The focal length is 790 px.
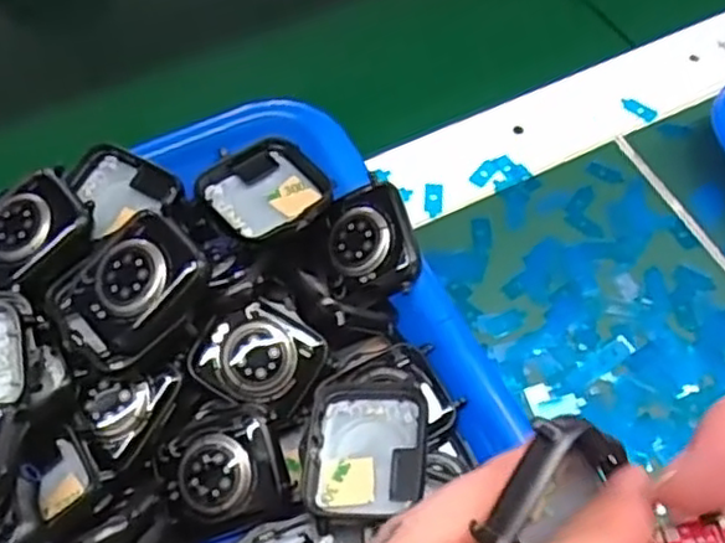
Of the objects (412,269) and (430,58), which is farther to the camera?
(430,58)

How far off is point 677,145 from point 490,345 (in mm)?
134

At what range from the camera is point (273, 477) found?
0.254 metres

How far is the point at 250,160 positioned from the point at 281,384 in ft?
0.291

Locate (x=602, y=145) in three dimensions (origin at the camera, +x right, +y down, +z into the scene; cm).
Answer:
(10.7, -5.6, 34.7)

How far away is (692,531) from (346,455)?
0.396 ft

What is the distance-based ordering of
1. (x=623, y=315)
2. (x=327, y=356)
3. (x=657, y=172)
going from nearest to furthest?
(x=327, y=356), (x=623, y=315), (x=657, y=172)

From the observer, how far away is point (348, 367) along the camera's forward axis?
271mm

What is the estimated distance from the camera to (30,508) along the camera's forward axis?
22.2 centimetres

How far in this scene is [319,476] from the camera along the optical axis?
0.248m

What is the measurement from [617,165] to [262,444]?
0.196 meters

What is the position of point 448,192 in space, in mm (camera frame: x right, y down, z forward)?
(37, -34, 336)

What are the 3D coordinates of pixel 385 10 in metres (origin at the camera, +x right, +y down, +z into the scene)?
(0.031, -0.355, 1.074)

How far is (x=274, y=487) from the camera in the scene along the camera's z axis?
0.830 ft

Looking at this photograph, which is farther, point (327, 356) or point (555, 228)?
point (555, 228)

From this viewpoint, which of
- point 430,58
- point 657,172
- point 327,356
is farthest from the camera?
point 430,58

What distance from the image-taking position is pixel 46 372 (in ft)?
0.870

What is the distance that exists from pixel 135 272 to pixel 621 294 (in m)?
0.184

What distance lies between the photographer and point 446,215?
1.087 ft

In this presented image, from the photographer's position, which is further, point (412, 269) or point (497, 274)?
point (497, 274)

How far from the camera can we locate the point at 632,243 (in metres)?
0.321

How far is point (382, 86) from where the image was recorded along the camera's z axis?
110.6 centimetres

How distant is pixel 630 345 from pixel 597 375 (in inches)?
0.72
